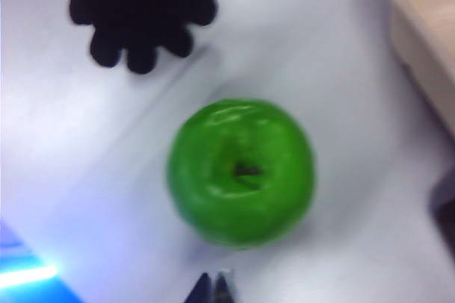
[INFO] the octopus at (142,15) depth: 214 mm.
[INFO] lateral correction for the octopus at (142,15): Left.
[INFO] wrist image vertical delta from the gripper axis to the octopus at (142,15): 39 mm up.
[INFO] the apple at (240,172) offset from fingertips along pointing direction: 72 mm.
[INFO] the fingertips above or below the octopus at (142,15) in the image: Below.
